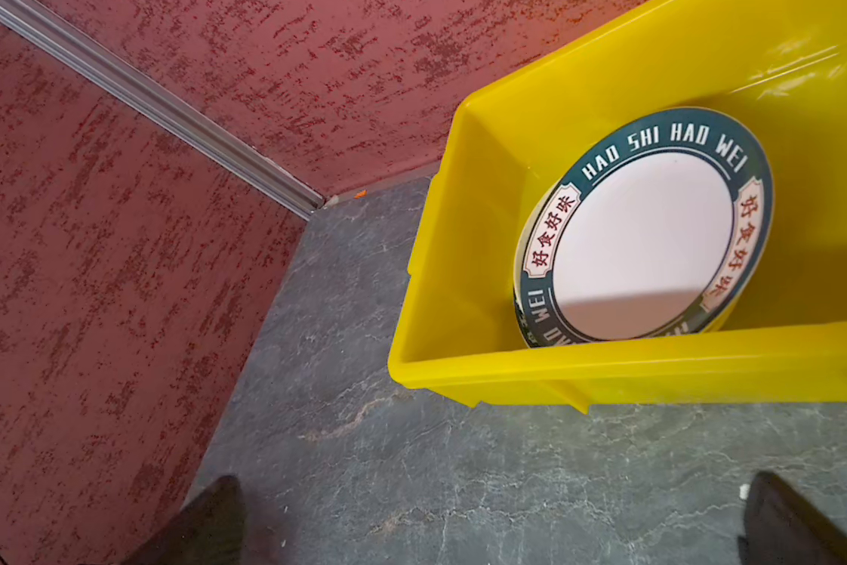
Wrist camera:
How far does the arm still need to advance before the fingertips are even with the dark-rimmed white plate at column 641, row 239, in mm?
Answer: Ignoring sideways offset, the dark-rimmed white plate at column 641, row 239 is ahead of the fingertips along the approach axis by 231 millimeters.
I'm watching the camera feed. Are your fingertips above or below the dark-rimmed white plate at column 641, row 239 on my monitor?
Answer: In the photo, the fingertips are below the dark-rimmed white plate at column 641, row 239.
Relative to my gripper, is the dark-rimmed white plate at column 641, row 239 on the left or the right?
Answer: To line up with the dark-rimmed white plate at column 641, row 239, the gripper must shift right.
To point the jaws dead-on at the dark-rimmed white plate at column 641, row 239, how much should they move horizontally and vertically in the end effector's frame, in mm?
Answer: Aligning the claw with the dark-rimmed white plate at column 641, row 239 in the tool frame takes 99 millimeters to the right and 70 millimeters down.
